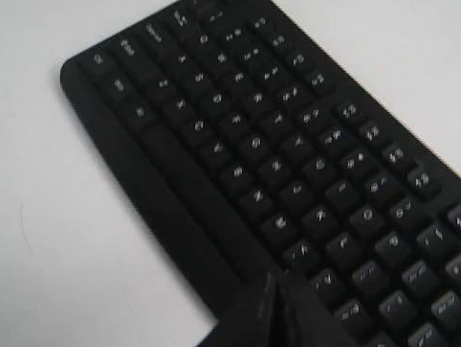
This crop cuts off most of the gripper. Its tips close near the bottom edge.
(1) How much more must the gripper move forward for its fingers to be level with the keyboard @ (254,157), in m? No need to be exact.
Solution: 0.15
